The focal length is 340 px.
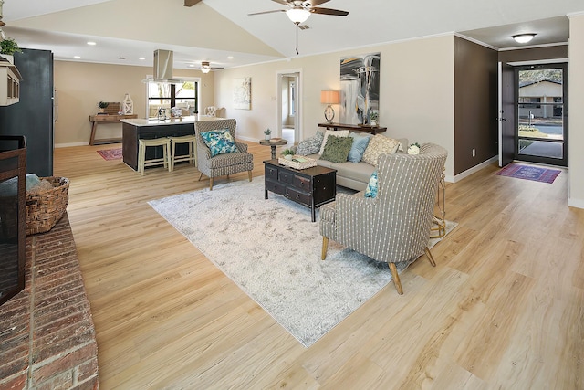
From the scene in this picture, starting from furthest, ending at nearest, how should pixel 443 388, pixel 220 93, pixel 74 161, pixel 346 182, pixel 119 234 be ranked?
1. pixel 220 93
2. pixel 74 161
3. pixel 346 182
4. pixel 119 234
5. pixel 443 388

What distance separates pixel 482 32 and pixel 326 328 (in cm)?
539

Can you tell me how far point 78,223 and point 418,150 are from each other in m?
3.63

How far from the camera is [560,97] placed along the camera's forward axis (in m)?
6.47

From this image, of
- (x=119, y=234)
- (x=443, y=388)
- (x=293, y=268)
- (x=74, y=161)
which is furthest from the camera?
(x=74, y=161)

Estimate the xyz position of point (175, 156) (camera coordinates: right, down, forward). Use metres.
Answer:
(-2.33, -0.77, 6.77)

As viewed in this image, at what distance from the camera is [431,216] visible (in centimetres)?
258

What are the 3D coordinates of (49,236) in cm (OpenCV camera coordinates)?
(-190, 32, 265)

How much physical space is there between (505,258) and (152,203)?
159 inches

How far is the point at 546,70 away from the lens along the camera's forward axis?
6.56m

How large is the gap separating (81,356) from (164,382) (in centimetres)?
40

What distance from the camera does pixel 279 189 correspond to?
429 cm

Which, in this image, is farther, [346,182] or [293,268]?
[346,182]

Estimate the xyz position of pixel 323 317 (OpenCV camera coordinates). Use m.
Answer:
(0.20, 0.78, 2.16)

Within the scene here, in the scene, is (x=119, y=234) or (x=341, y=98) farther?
(x=341, y=98)

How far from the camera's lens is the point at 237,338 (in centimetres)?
197

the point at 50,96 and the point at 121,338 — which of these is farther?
the point at 50,96

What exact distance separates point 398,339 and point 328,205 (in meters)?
1.21

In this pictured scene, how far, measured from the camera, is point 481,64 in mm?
6203

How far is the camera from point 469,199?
4676mm

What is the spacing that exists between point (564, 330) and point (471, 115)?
15.8 ft

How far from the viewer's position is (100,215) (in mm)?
4055

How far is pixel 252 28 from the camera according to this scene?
7.07 metres
